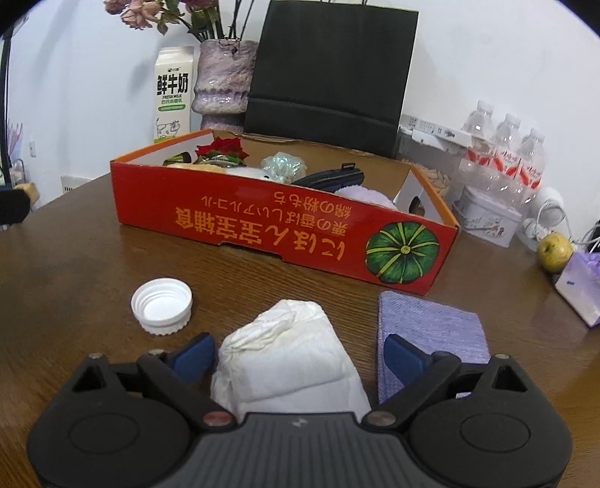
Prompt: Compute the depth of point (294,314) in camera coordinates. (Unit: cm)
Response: 17.2 cm

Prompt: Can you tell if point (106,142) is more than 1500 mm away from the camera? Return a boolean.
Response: false

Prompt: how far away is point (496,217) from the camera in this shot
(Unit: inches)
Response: 13.9 in

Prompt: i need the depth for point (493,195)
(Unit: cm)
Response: 39.6 cm

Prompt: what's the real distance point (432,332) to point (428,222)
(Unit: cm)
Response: 8.0 cm

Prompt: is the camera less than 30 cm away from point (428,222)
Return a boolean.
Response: true

